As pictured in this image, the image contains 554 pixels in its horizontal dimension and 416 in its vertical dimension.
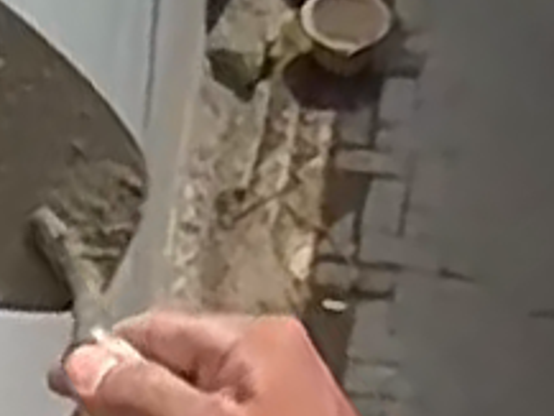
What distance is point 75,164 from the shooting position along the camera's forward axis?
58.8 centimetres

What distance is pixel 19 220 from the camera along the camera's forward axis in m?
0.591

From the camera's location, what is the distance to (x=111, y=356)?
1.723 ft

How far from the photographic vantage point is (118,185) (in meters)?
0.587

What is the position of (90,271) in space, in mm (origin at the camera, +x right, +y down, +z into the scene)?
(-69, 24, 583)

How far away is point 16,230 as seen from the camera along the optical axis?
0.591 meters

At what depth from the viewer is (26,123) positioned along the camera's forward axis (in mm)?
589

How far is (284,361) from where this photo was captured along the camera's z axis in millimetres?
507

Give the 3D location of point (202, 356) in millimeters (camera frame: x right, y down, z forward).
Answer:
(-25, 50, 533)

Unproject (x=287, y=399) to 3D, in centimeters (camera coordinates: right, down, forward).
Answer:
(0.3, 5.9, 49.4)

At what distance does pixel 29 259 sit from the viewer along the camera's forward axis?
592 millimetres

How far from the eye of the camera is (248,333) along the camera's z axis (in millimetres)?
523
